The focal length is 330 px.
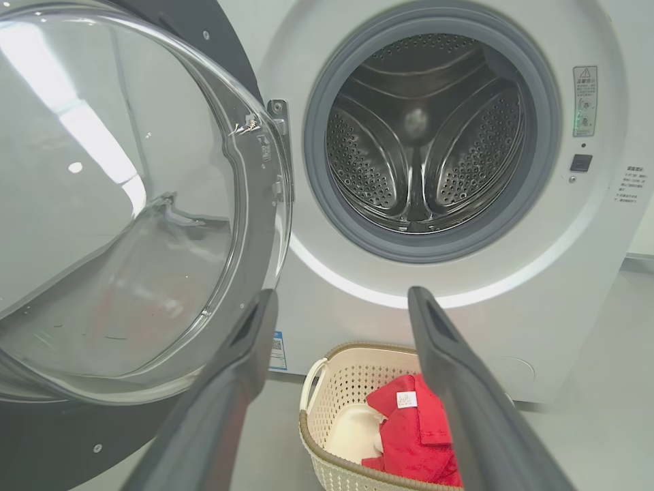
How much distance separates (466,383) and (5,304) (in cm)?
23.6

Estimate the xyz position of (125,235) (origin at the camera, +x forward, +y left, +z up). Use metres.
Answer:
(0.246, 0.145, 0.007)

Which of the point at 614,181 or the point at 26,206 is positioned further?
the point at 614,181

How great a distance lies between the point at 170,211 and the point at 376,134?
24.00 inches

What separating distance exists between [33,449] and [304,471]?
0.397 metres

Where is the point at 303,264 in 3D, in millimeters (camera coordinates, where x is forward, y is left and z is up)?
(524, 34, -32)

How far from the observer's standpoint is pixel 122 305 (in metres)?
0.250

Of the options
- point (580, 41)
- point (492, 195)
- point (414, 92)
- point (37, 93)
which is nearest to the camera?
point (37, 93)

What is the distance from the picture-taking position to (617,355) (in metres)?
0.713

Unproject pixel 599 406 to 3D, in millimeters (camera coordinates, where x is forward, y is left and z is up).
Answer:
(593, -528, -311)

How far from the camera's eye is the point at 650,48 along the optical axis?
326mm

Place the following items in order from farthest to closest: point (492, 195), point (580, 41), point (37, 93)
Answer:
1. point (492, 195)
2. point (580, 41)
3. point (37, 93)

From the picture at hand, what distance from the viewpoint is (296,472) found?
50.3 centimetres

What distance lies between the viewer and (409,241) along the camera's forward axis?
0.500m

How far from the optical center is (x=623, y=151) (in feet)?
1.218

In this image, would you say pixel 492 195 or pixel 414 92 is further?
pixel 414 92

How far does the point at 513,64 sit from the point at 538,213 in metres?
0.190

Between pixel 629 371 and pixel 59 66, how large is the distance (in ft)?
3.320

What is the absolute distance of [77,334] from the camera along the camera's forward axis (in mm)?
222

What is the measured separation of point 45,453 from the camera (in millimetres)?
220

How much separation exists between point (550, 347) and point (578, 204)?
233 millimetres

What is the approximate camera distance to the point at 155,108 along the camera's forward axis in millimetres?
247

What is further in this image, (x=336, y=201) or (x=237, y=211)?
(x=336, y=201)
